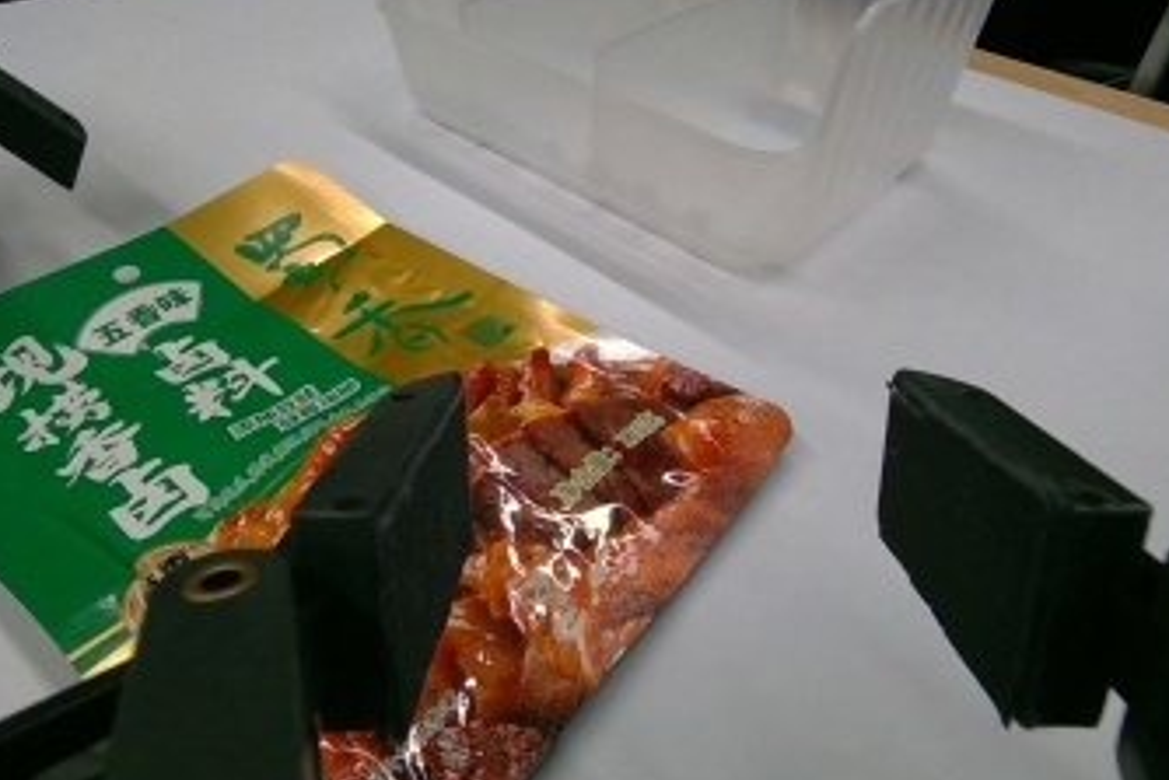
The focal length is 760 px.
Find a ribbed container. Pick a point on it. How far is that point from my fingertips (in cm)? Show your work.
Where the fingertips would meet: pixel (671, 414), depth ≈ 11.2 cm
Ribbed container: pixel (719, 85), depth ≈ 32.6 cm
Ahead = object depth - fingertip depth = 32.6 - 11.2 = 21.4 cm
Right of the fingertips ≈ 3.8 cm
Down from the fingertips ≈ -12.9 cm
Straight-line distance = √(ahead² + right² + down²) = √(21.4² + 3.8² + (-12.9)²) = 25.3 cm
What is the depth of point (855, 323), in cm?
25.3
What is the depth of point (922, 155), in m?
0.327
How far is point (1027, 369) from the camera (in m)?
0.238
